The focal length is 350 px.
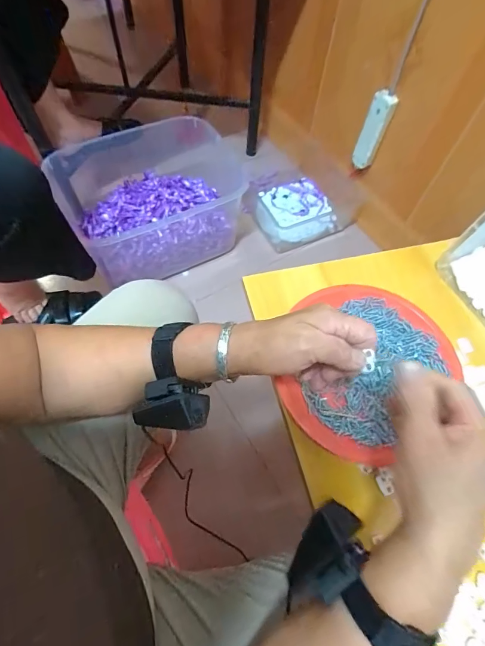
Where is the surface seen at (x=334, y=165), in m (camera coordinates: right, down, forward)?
(0.341, -0.582, 1.294)

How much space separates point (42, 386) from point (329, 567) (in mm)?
272

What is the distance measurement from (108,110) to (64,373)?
1.260m

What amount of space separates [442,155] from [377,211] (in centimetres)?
25.6

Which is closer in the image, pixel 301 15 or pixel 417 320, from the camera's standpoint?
pixel 417 320

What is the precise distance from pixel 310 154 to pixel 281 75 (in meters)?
0.277

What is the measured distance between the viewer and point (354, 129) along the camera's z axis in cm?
120.7

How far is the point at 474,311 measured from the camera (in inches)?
16.86

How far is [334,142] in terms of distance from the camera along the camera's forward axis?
1259mm

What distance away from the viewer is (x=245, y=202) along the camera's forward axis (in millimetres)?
1177

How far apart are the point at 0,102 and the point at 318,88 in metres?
0.947

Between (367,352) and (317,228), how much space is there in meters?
0.923

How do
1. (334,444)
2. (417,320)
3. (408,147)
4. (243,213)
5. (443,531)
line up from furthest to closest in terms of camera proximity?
(243,213) > (408,147) > (417,320) > (334,444) > (443,531)

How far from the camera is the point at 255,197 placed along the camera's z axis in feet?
3.861

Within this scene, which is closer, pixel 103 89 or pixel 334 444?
pixel 334 444

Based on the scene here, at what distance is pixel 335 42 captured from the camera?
102.6 centimetres

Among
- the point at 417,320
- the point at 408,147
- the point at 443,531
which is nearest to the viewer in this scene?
the point at 443,531

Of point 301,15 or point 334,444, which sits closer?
point 334,444

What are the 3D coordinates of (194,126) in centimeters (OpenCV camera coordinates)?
(-14.5, -59.1, 105.4)

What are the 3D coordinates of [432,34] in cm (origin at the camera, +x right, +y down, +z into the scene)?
(38.1, -58.0, 70.3)

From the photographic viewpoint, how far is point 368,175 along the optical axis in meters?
1.084

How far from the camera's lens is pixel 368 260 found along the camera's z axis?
1.535 ft

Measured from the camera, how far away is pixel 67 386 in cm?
31.6
